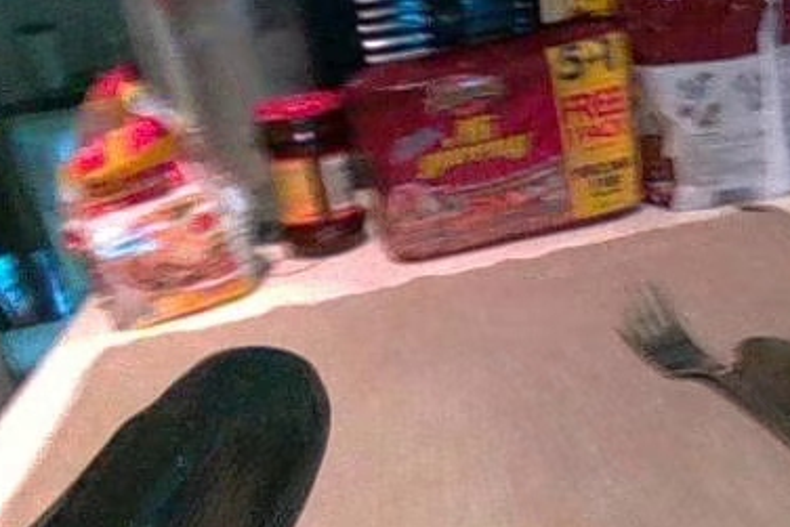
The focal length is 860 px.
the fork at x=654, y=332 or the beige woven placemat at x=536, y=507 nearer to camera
The beige woven placemat is in front.
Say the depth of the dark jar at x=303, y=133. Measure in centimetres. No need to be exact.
57 cm, roughly.
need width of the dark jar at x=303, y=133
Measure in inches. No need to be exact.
Close to 2 in.
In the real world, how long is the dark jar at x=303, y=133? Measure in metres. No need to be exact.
It measures roughly 0.11 m.
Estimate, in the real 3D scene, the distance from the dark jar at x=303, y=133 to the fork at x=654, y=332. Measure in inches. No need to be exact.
~11 in
